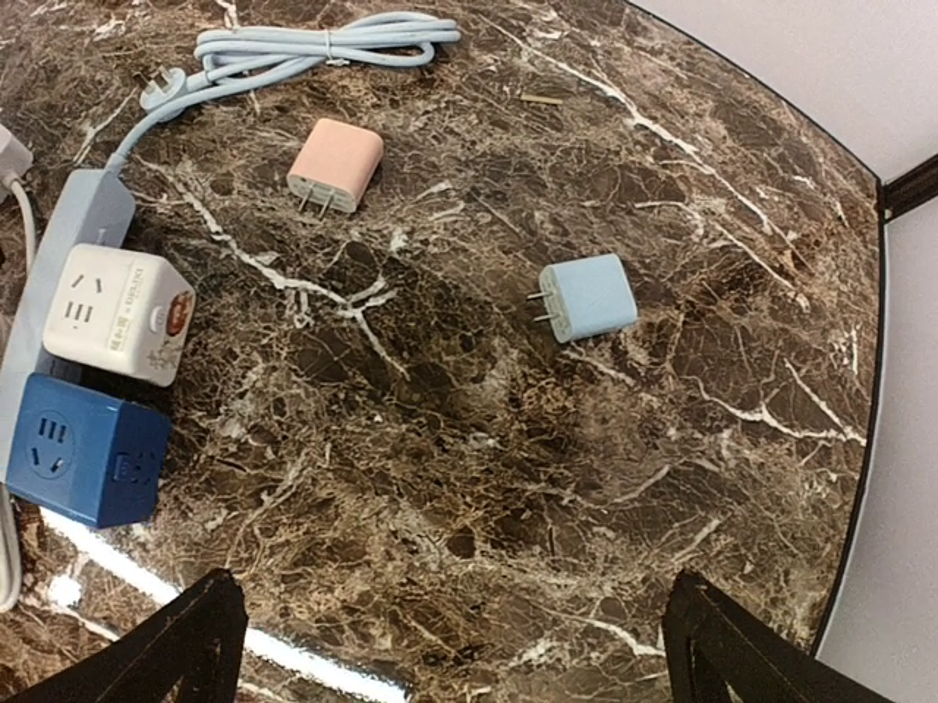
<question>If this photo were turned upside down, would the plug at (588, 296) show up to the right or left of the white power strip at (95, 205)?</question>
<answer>left</answer>
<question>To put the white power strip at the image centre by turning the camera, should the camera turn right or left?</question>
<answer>left</answer>
